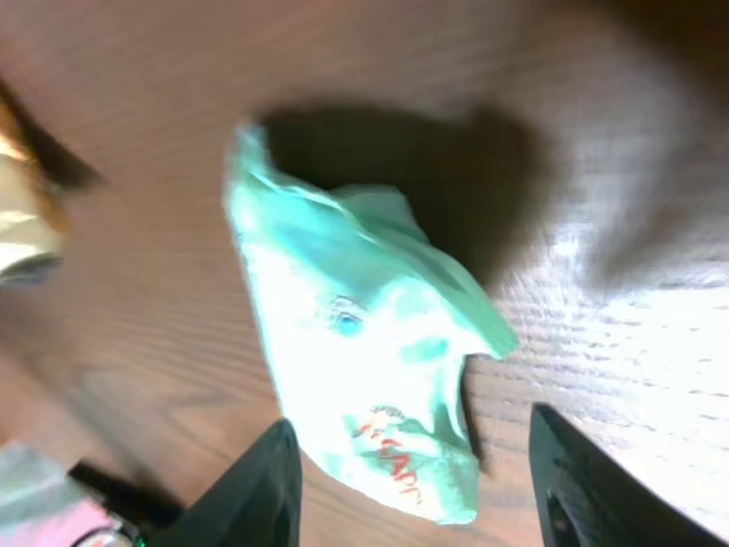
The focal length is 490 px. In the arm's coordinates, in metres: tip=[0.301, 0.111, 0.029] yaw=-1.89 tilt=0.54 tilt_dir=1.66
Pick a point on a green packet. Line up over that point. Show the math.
Green packet: pixel (375, 312)
Where the gripper would land: (447, 375)
Error right in the picture ≈ -0.014 m
Error up in the picture ≈ 0.019 m
Picture right, in the arm's axes = (cos(yaw), sin(yaw)) = (cos(-1.89), sin(-1.89)) = (-0.314, -0.949)
Picture up, in the arm's axes = (-sin(yaw), cos(yaw)) = (0.949, -0.314)
Move = error right · picture right + error up · picture up = -0.014 · (-0.314, -0.949) + 0.019 · (0.949, -0.314) = (0.022, 0.007) m
Target = tip + move = (0.301, 0.111) + (0.022, 0.007) = (0.323, 0.118) m
Length of the move = √(0.022² + 0.007²) = 0.023 m
Lined up already (within 0.02 m)? 0.023 ≥ 0.02, so no
